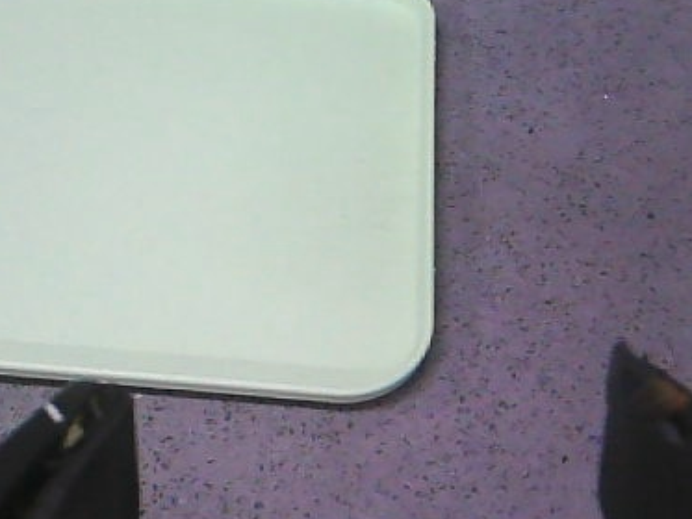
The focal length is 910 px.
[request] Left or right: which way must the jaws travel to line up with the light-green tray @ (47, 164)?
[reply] left
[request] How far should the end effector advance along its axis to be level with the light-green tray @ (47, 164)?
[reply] ~0.283 m
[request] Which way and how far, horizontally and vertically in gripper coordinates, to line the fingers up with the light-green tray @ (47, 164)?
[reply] left by 0.136 m, down by 0.060 m
